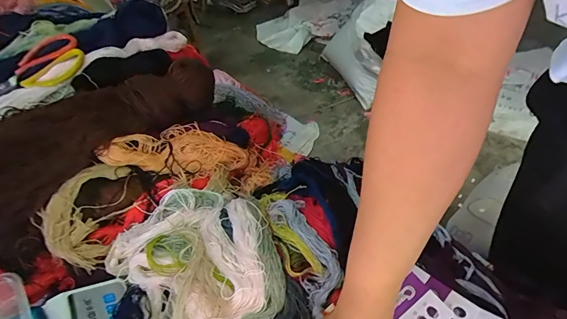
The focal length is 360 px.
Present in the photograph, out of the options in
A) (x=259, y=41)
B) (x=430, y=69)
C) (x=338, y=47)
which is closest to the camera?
(x=430, y=69)

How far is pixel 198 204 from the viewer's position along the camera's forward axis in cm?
50.7

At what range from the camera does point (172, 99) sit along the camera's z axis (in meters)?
0.545

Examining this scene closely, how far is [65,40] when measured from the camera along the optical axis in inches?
22.65

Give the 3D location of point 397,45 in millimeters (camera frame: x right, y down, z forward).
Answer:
(90, -90, 286)

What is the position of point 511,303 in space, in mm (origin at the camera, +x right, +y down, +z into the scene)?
(245, 155, 390)

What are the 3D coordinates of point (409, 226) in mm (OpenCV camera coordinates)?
(104, 55, 299)

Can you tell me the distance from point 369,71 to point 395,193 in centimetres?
133.6

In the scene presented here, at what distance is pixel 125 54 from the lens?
1.981 ft

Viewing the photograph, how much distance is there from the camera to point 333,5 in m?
2.028

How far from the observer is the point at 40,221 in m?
0.481

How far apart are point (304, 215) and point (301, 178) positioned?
0.103 meters

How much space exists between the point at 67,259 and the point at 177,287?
194mm

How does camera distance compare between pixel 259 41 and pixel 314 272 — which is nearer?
pixel 314 272

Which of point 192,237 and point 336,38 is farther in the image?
point 336,38

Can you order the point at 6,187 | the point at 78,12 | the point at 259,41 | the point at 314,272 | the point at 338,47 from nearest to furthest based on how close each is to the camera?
the point at 314,272 < the point at 6,187 < the point at 78,12 < the point at 338,47 < the point at 259,41

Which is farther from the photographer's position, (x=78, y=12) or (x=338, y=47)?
(x=338, y=47)

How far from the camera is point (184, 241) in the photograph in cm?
44.1

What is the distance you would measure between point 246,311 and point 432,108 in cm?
27.2

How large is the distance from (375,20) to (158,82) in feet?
3.905

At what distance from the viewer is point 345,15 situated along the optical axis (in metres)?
1.983

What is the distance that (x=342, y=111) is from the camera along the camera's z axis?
1626 millimetres

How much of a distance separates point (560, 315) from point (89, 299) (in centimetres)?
52.3
